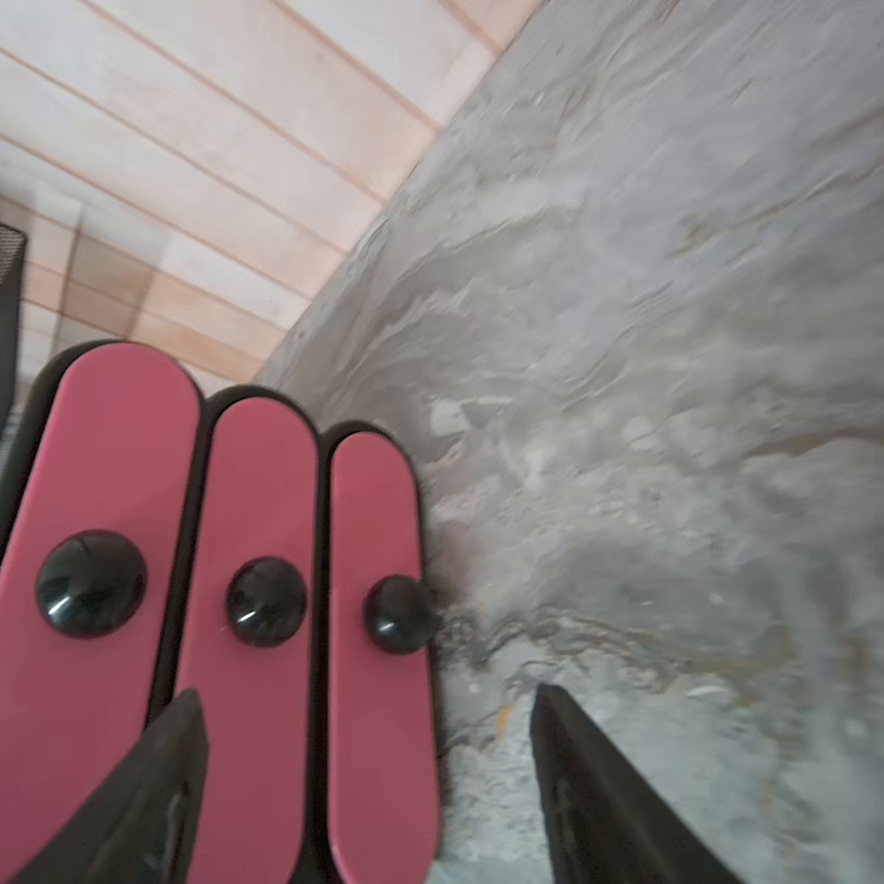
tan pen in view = No
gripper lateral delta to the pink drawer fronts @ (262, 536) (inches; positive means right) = -1.9
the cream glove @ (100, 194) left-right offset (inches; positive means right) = No cream glove in view
